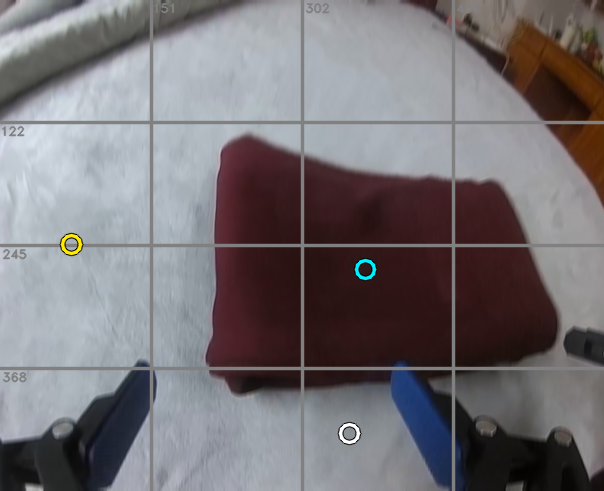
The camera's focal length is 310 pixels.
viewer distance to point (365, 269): 23.3 centimetres
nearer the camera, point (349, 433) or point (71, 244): Point (349, 433)
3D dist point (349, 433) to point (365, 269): 12.5 centimetres
